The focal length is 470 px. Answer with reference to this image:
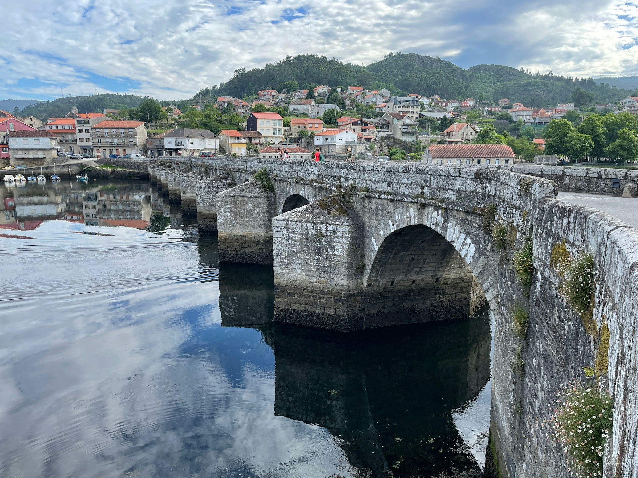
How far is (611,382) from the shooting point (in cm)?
334

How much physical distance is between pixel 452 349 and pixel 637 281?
1320cm

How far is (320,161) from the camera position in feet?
64.8

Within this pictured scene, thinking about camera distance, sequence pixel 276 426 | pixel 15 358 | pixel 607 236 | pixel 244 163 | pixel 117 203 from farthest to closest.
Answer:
pixel 117 203 → pixel 244 163 → pixel 15 358 → pixel 276 426 → pixel 607 236

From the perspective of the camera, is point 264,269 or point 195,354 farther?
point 264,269

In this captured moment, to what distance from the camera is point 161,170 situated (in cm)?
5994

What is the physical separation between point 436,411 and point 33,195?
5505 centimetres

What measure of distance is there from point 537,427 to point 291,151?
55272mm

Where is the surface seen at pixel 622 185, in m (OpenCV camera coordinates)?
(5.81, -1.03, 9.02)

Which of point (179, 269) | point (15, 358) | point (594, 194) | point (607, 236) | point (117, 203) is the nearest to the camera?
point (607, 236)

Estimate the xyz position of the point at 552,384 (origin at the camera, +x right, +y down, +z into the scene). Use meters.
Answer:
(2.59, 1.62, 5.23)

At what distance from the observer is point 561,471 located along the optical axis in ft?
15.1

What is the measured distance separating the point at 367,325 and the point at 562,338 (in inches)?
434

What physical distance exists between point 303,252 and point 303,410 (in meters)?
5.36

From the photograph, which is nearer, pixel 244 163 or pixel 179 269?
pixel 179 269

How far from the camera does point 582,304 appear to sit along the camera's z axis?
4188 millimetres

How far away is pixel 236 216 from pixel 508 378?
18908mm

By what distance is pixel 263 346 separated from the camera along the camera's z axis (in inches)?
631

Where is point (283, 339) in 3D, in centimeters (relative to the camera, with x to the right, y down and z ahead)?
(-123, 346, 1619)

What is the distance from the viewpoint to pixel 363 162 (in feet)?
57.8

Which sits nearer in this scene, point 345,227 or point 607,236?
point 607,236

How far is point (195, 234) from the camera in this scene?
1287 inches

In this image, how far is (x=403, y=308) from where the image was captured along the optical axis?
15969 mm
